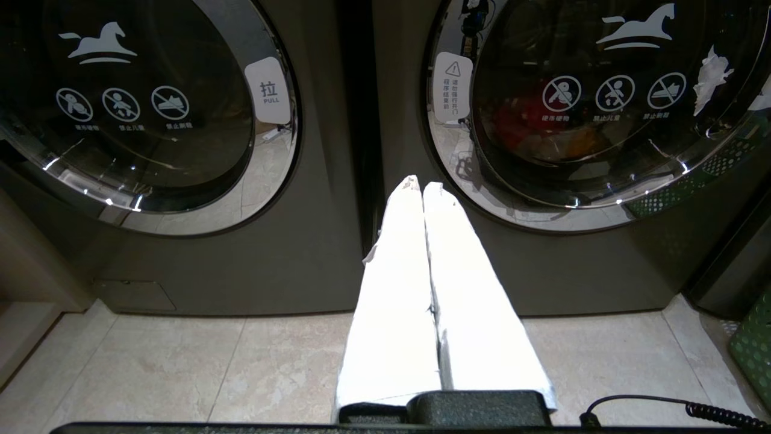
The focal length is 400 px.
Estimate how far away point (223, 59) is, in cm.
57.5
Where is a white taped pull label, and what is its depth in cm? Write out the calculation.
Position in the image: (453, 67)
Edges: (449, 121), (454, 54)
Span in the image = sqrt((454 - 449)^2 + (121 - 54)^2) = 67 px
Real span: about 9.7 cm
Distance = focal length * real span / span in the image = 400 * 9.7 / 67 = 57.9 cm
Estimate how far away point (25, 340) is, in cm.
98.8
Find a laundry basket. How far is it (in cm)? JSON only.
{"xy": [750, 341], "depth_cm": 78.1}
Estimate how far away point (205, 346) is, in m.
0.971
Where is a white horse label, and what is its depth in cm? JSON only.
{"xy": [103, 44], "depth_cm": 56.8}
